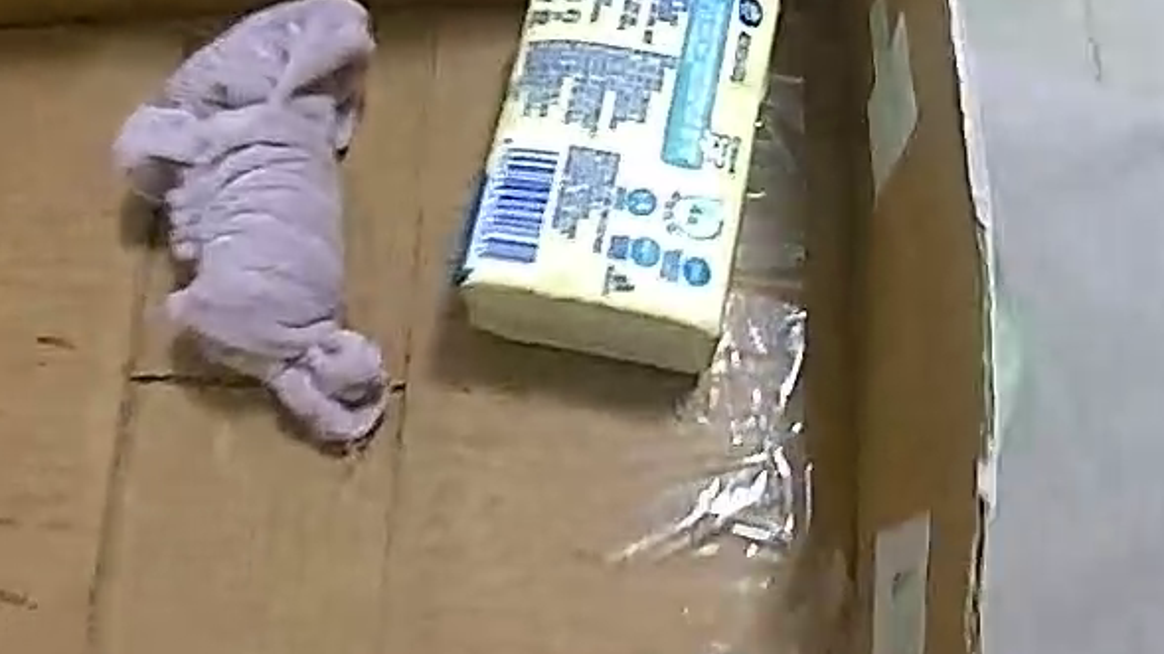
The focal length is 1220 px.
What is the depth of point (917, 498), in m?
0.242
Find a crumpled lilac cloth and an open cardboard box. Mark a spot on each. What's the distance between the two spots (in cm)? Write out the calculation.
Crumpled lilac cloth: at (267, 206), depth ≈ 30.2 cm
Open cardboard box: at (939, 384), depth ≈ 23.3 cm
Difference in the image plane ≈ 15.5 cm
Depth difference = 30.2 − 23.3 = 6.9 cm
Distance = √(difference in the image plane² + depth difference²) = √(15.5² + 6.9²) = 17.0 cm
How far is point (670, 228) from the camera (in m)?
0.279
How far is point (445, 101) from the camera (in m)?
0.348
